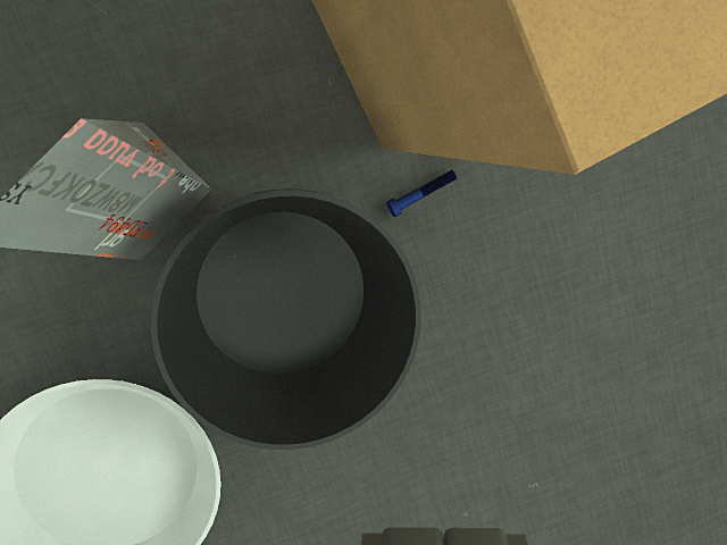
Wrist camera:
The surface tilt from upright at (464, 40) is 0°.
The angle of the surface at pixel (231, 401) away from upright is 13°.
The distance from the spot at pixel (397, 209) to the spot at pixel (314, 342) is 8.1 cm.
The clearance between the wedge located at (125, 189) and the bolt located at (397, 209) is 8.7 cm.
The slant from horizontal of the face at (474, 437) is 0°.
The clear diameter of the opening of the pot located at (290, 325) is 11.1 cm.
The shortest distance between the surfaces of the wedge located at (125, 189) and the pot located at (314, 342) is 1.5 cm.
